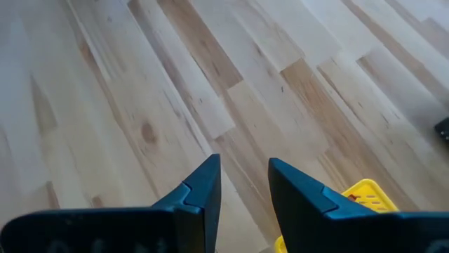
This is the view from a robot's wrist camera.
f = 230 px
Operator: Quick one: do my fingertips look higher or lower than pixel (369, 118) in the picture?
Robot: lower
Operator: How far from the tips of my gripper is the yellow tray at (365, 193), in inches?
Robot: 6.6
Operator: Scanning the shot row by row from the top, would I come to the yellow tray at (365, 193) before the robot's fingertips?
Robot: no
